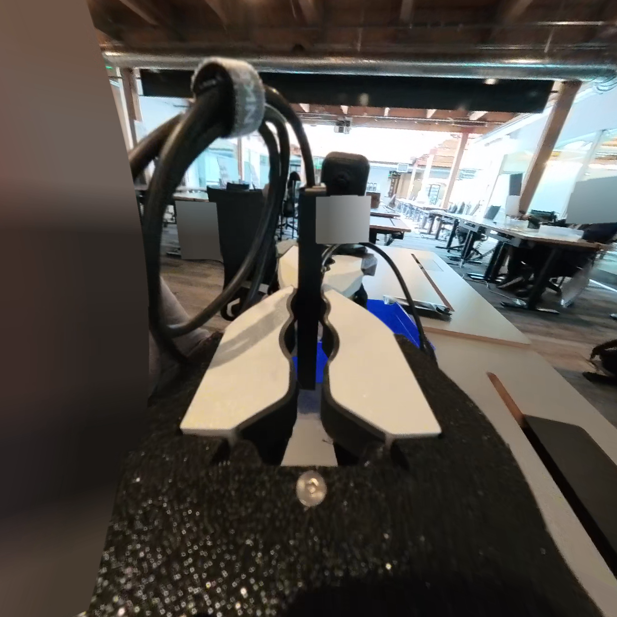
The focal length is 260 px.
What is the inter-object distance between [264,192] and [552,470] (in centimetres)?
145.2

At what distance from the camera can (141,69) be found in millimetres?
4823

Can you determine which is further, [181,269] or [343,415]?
[181,269]

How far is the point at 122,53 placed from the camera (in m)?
4.256

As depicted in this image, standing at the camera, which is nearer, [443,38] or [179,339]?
[179,339]

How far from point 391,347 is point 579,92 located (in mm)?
6518

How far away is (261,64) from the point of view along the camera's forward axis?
13.303 feet

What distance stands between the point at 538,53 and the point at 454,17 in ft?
4.035

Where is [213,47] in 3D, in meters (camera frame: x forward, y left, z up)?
(4.037, 1.476, 4.067)

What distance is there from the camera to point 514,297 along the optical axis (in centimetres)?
324.6

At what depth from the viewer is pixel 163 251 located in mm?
3649

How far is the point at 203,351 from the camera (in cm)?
8.5

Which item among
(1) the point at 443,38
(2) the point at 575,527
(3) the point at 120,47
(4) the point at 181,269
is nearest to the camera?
(2) the point at 575,527

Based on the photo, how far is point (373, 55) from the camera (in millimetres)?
3752

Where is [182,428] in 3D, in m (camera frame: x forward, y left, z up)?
(0.064, 0.031, -0.030)

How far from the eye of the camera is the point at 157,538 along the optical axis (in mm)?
43

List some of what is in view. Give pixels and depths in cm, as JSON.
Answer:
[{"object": "grey strap", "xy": [233, 100], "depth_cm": 6.7}]

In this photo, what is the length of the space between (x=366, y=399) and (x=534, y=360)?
0.797m
